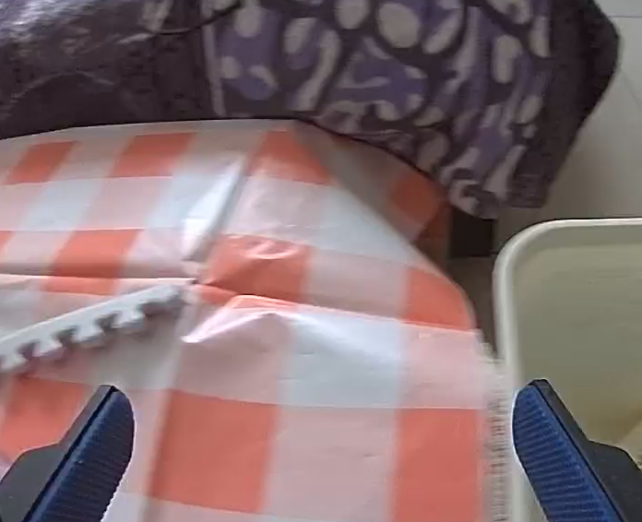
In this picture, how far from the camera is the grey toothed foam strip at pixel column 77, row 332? 29.7 cm
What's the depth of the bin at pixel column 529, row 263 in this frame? 30.7 cm
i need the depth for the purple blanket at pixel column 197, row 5 42.9 cm
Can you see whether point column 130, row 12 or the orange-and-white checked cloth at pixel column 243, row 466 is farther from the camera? Point column 130, row 12
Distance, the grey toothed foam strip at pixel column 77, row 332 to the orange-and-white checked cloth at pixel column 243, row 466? 12.3 cm
